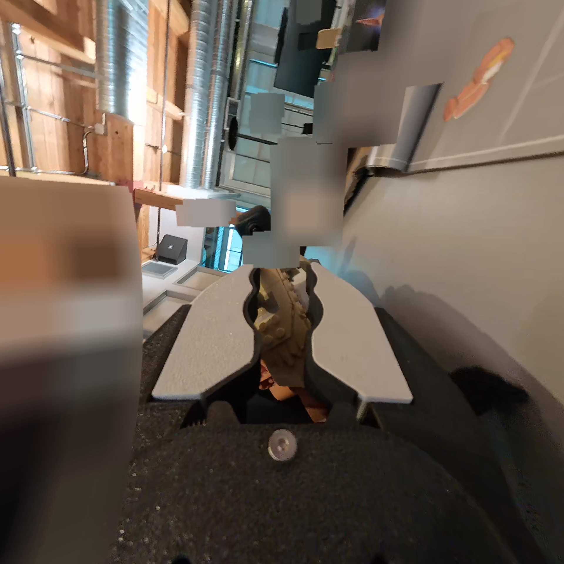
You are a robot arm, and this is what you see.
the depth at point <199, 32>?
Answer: Point <199, 32> lies at roughly 3.73 m from the camera.
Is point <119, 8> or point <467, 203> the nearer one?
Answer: Between point <119, 8> and point <467, 203>, the one more in the foreground is point <467, 203>.
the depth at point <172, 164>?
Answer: The camera sees point <172, 164> at a depth of 4.70 m.
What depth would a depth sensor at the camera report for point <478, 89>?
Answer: Relative to the camera, point <478, 89> sits at a depth of 0.14 m.
